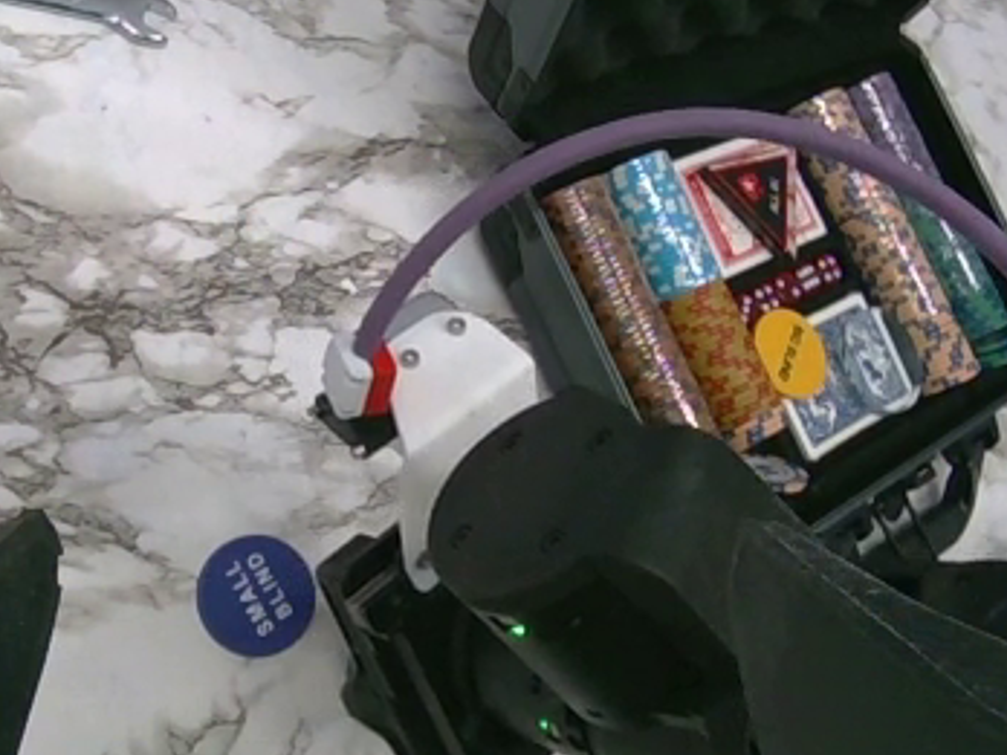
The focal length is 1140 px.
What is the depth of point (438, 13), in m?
0.56
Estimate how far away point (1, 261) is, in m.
0.43
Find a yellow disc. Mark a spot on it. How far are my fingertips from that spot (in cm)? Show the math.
Where the fingertips would meet: pixel (390, 550), depth: about 14.9 cm
Yellow disc: pixel (788, 342), depth: about 57.6 cm
Ahead = object depth - fingertip depth = 57.6 - 14.9 = 42.7 cm
Right of the fingertips: about 18.4 cm
Down from the fingertips: about -5.2 cm
Total distance = sqrt(ahead^2 + right^2 + down^2) = sqrt(42.7^2 + 18.4^2 + (-5.2)^2) = 46.8 cm
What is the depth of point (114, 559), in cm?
42.4
